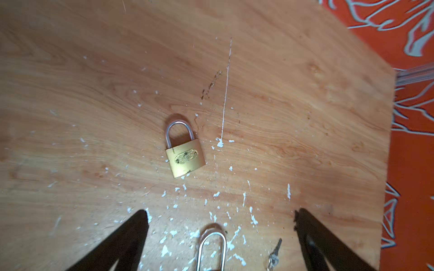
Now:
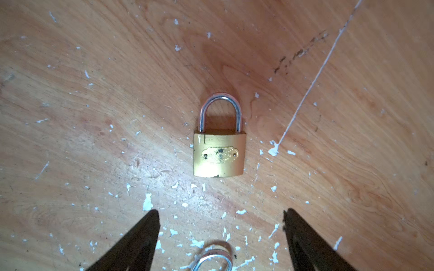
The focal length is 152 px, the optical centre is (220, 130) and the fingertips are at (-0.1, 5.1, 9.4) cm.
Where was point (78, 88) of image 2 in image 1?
[77, 151]
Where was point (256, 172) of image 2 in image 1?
[215, 162]
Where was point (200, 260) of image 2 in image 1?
[200, 247]
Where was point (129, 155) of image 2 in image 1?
[124, 184]
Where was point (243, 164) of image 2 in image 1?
[204, 159]
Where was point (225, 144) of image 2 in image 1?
[187, 148]
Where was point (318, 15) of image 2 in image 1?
[213, 64]
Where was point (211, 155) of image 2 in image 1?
[181, 159]
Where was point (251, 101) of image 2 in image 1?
[195, 119]
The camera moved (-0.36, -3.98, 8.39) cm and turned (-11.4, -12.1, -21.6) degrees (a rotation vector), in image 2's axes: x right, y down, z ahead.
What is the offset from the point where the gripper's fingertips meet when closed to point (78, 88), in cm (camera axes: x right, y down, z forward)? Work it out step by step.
Match in image 1: (77, 151)
Lens distortion: small
With the camera's turn undone = (77, 151) rotated by (11.4, 12.1, 21.6) degrees = (132, 79)
Shift in x = 132 - 78 = 54 px
Pixels from centre = 132 - 220 = -88 px
Depth = (focal length × move right - pixels from centre × move ahead) / shift = (152 × (-0.36) - (-88) × 8.39) / 54 = (-54.72 - (-738.32)) / 54 = 683.6 / 54 = 12.7 cm
Right of the camera ≈ -12.0 cm
Down from the camera ≈ -3.2 cm
From the fingertips = (right, down, depth) - fingertips = (-12.0, -3.2, 12.7) - (-0.1, 5.1, 9.4) = (-11.9, -8.3, 3.3) cm
If I closed now, would that point be between the fingertips? no
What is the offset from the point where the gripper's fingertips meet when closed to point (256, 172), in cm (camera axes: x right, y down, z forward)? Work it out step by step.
Match in image 1: (215, 162)
Lens distortion: small
With the camera's turn undone = (215, 162) rotated by (11.4, 12.1, 21.6) degrees = (241, 134)
Shift in y = 134 - 172 = -38 px
Pixels from centre = 134 - 130 = 4 px
Depth = (focal length × move down - pixels from centre × move ahead) / shift = (152 × (-3.98) - 4 × 8.39) / (-38) = (-604.96 - 33.56) / (-38) = -638.52 / (-38) = 16.8 cm
Right of the camera ≈ 4.0 cm
Down from the camera ≈ 4.4 cm
From the fingertips = (right, down, depth) - fingertips = (4.0, 4.4, 16.8) - (-0.1, 5.1, 9.4) = (4.1, -0.7, 7.4) cm
If I closed now, would that point be between the fingertips? no
